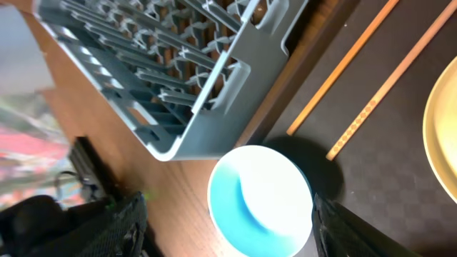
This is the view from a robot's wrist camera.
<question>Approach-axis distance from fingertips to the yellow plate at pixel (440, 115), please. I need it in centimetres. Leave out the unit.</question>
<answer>10.9</answer>
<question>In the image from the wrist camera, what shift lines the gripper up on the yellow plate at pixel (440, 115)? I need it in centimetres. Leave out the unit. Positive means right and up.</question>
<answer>(17.9, 0.0)</answer>
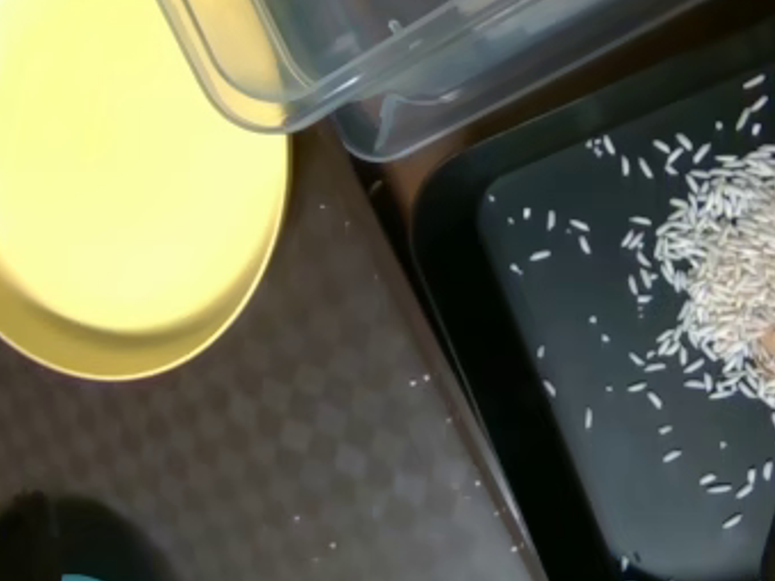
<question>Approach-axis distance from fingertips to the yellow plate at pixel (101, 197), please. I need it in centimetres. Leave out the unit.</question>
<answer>22.0</answer>
